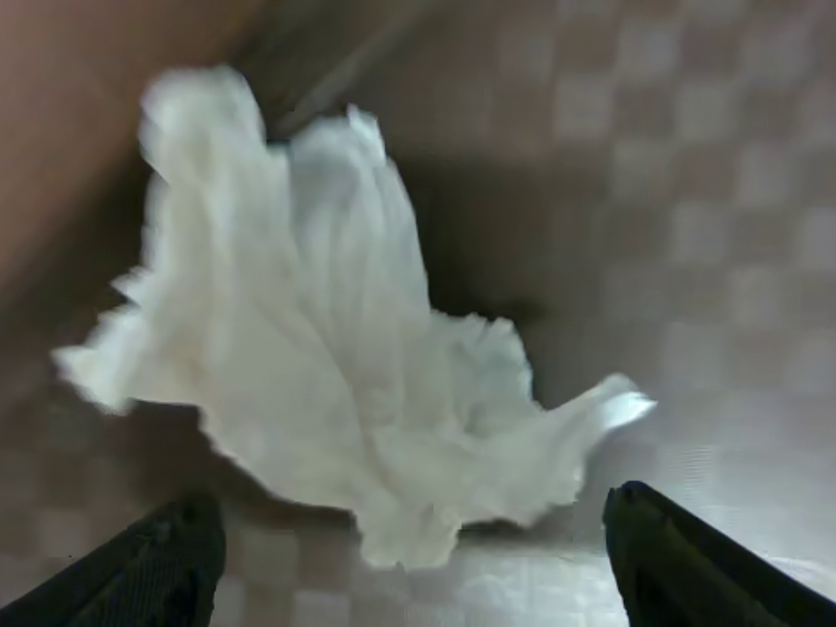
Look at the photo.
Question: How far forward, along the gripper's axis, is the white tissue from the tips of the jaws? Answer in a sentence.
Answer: In the gripper's forward direction, the gap from the tips to the white tissue measures 7 millimeters.

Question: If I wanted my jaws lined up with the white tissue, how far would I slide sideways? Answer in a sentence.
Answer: The side-to-side move that centers the gripper on the white tissue is 7 millimeters left.

